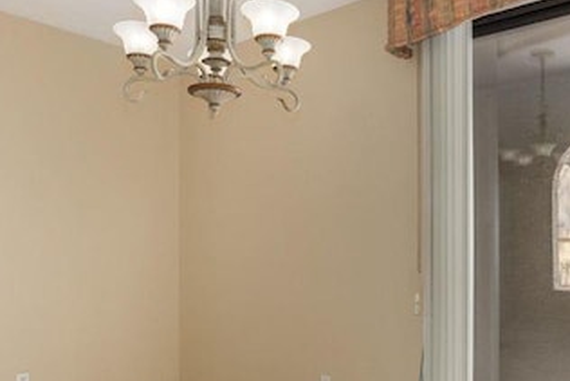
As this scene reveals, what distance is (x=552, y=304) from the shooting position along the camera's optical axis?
9.31ft

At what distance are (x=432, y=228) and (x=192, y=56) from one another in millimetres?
1626

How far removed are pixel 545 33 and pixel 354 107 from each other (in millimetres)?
1147

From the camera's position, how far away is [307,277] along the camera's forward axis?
12.7 feet

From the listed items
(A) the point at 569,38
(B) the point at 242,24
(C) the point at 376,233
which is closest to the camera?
(A) the point at 569,38

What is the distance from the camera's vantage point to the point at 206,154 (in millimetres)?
4659

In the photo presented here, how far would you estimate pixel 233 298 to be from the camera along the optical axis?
14.3 ft

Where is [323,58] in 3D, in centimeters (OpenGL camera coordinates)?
(25, 82, -387)

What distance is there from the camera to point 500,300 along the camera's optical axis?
9.97 feet

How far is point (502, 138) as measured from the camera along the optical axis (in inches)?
122

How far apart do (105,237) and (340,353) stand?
1.90 metres

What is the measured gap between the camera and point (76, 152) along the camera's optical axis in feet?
14.1

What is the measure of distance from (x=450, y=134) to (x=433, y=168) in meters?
0.20

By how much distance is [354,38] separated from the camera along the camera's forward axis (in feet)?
12.1

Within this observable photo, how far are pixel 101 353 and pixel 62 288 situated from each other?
55 cm

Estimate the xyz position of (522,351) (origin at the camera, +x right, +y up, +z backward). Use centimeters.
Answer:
(121, -82, -294)

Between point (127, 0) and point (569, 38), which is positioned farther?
point (127, 0)

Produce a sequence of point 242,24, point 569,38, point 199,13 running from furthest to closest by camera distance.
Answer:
point 242,24
point 569,38
point 199,13

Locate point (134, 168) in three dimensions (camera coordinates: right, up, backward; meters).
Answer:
(-1.10, 0.15, -4.59)

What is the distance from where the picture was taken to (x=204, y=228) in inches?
182

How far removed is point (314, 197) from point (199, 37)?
186cm

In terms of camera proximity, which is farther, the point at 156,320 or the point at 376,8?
the point at 156,320
